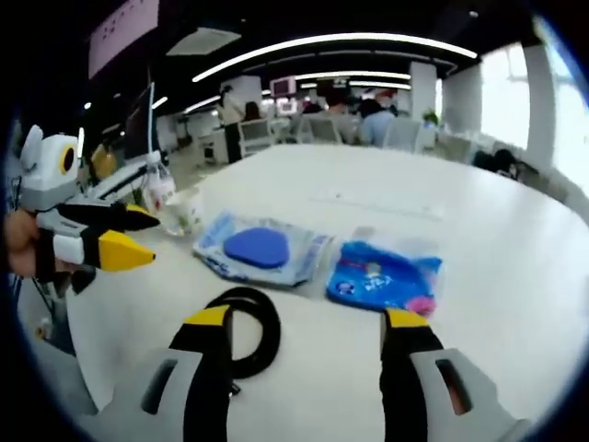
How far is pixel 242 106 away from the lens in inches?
105.80

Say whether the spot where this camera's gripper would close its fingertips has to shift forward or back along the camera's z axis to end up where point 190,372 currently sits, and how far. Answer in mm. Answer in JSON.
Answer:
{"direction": "back", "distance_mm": 82}

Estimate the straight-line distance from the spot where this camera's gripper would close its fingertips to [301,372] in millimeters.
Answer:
85

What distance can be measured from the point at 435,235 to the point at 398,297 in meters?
0.174

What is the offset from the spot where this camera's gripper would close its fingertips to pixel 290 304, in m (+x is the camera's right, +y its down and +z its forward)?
(-0.026, 0.037, 0.086)

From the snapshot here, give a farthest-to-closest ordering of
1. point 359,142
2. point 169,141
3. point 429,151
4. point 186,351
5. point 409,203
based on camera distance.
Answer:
1. point 169,141
2. point 429,151
3. point 359,142
4. point 409,203
5. point 186,351

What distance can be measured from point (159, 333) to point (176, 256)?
15.8 centimetres

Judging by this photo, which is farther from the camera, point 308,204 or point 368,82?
point 368,82

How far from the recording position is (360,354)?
0.153 m

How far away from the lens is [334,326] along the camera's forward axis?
0.185 meters

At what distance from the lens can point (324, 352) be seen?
0.161m

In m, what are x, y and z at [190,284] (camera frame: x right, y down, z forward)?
(-0.163, 0.087, 0.240)

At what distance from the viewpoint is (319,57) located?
3943 millimetres

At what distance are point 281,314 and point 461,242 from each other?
0.319 meters

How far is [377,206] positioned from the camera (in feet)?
1.263

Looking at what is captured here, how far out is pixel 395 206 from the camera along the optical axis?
1.243 ft

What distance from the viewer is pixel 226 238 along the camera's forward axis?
1.022 feet

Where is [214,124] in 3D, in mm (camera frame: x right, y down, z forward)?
(-2425, -2743, 4449)

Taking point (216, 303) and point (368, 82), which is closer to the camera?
point (216, 303)

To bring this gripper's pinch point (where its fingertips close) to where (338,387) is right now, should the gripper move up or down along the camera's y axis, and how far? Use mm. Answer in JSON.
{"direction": "down", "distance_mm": 90}

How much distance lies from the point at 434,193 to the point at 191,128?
18.944 feet

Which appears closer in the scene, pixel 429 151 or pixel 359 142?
pixel 359 142

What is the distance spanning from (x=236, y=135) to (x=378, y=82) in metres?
4.477

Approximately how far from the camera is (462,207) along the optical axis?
35.7 cm

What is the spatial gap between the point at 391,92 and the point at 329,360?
623.4cm

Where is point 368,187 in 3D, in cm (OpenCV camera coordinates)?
(16.4, -9.4, 46.7)

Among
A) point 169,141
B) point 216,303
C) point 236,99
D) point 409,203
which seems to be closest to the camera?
point 216,303
